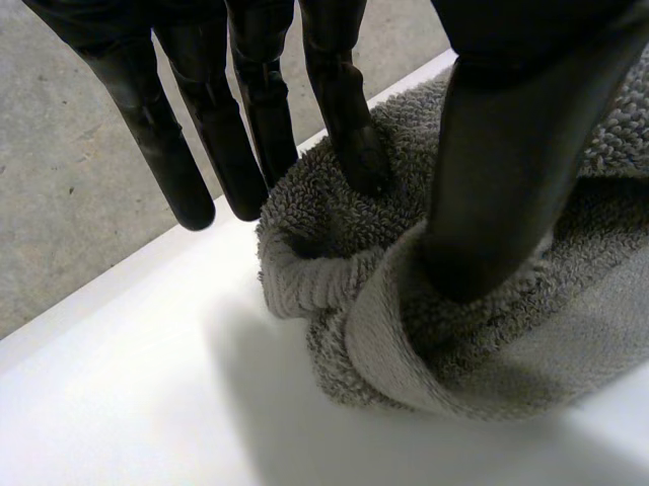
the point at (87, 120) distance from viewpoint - 45.3 cm.
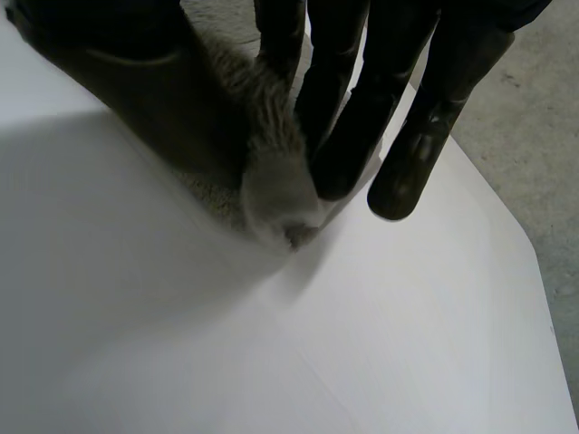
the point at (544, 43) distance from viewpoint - 48.0 cm.
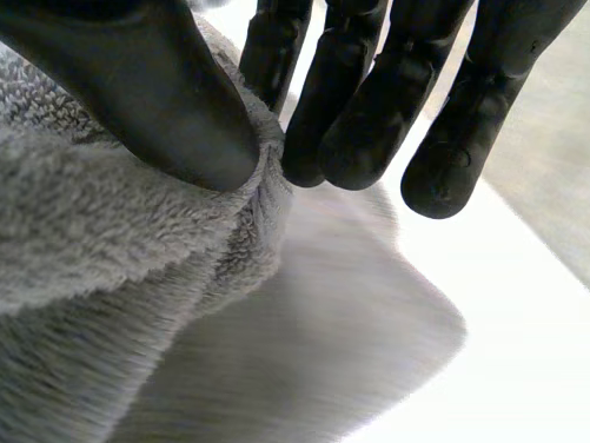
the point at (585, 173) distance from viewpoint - 56.0 cm.
